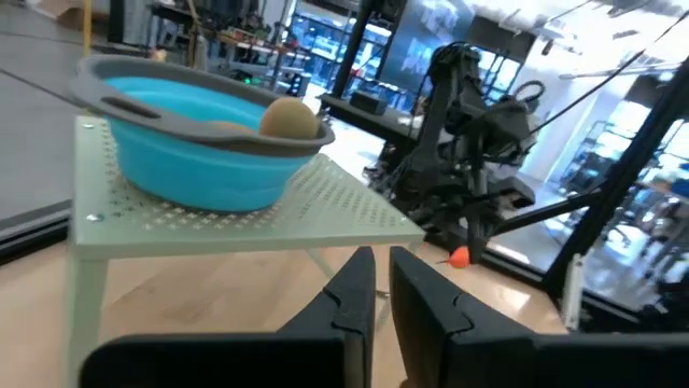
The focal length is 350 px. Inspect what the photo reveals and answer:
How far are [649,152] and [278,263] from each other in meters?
0.68

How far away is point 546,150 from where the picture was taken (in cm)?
472.6

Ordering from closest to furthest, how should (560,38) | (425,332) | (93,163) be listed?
(425,332), (93,163), (560,38)

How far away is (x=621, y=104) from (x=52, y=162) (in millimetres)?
5793

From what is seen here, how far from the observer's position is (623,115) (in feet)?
14.21

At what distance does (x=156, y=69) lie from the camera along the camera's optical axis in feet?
1.08

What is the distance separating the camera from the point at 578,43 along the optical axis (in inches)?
174.88

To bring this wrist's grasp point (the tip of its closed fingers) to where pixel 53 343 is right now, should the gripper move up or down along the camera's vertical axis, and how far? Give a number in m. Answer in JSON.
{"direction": "down", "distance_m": 0.106}

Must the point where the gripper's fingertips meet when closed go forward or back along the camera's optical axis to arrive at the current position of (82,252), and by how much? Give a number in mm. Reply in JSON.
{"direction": "forward", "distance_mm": 90}

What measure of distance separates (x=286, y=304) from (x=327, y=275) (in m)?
0.10

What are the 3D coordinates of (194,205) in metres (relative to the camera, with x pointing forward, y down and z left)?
(0.255, 0.006, 0.112)

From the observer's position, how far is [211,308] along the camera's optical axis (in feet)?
1.27

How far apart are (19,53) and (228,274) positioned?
4.98m

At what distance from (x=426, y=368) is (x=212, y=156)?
0.20 metres

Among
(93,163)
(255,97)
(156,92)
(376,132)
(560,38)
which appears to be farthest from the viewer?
(560,38)

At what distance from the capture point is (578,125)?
14.885 feet

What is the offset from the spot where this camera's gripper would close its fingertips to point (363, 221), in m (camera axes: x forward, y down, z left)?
(0.252, 0.006, -0.006)

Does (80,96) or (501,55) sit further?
(501,55)

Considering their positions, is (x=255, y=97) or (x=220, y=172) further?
(x=255, y=97)

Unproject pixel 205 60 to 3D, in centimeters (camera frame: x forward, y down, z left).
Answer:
(459.8, -180.9, 188.7)

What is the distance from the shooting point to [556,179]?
475.0cm

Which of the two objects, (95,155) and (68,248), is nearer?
(95,155)

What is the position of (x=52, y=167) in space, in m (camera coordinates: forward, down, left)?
(2.079, -0.180, 1.780)

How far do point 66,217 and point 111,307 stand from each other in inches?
5.91

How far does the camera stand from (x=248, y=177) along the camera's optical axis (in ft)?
0.82

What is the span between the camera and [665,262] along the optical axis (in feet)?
12.91

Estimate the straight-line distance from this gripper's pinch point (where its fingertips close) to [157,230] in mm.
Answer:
185
